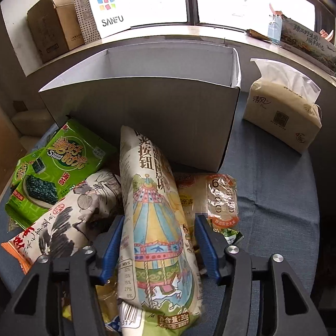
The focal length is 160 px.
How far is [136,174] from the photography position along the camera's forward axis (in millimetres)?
112

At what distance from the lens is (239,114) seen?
0.902 ft

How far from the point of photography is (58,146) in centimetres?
15.3

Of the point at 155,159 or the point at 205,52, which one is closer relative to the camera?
the point at 155,159

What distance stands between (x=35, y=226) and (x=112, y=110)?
0.148 metres

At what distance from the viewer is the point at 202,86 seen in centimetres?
11.7

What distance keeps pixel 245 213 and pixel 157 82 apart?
0.169 meters

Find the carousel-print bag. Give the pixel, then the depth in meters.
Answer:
[160,227], 0.083 meters

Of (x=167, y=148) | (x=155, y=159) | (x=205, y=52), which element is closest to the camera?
(x=155, y=159)

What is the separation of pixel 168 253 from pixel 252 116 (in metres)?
0.268

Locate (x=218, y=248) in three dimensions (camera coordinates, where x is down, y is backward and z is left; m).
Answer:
(0.043, -0.075, -0.028)

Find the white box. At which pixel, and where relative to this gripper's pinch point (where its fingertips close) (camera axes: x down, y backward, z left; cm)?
(152,103), offset (-10.9, -2.3, 0.9)

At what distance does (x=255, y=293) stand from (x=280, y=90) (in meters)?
0.287

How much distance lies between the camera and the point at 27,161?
23.0 cm

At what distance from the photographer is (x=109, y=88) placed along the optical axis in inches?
5.75

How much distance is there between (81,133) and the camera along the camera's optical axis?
0.571 feet

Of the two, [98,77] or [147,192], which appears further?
[98,77]

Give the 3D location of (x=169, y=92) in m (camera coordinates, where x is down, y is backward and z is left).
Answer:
(-0.068, -0.133, -0.002)

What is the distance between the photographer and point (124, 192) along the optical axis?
11.6cm
